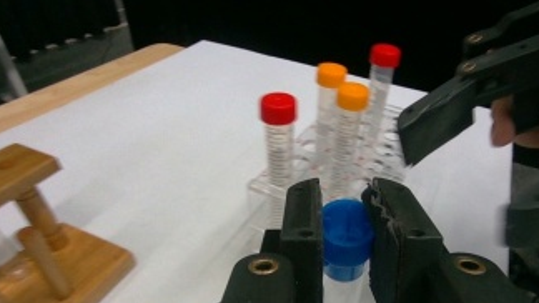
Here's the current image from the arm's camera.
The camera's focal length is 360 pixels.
<question>If the robot was trying to centre the orange cap at column 353, row 92, did its aim overshoot to the right?</question>
<answer>no</answer>
<question>After a horizontal flip of this frame, like a selfie preview, where would the orange cap at column 353, row 92 appear: right or left?</question>
<answer>left</answer>
<question>Dragging both straight at the camera, does the blue cap at column 348, row 235 reach it before the orange cap at column 353, row 92?</question>
<answer>yes</answer>
<question>If the image is read out row by row starting from the top, is the blue cap at column 348, row 235 reached after the orange cap at column 353, row 92?</question>
<answer>yes</answer>
